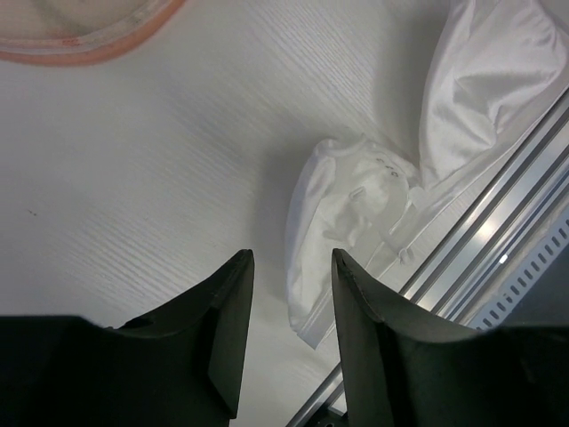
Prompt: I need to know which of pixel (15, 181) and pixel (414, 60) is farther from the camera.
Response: Pixel (414, 60) sits farther back.

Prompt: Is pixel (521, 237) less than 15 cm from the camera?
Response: no

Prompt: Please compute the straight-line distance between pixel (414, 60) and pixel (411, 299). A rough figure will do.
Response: Close to 21 cm.

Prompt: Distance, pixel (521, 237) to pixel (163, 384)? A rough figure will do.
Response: roughly 38 cm

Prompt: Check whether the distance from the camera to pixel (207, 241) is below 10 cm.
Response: no

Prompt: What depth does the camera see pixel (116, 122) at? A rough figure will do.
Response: Maybe 22 cm.

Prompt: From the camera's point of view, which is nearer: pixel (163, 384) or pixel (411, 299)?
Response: Pretty sure it's pixel (163, 384).

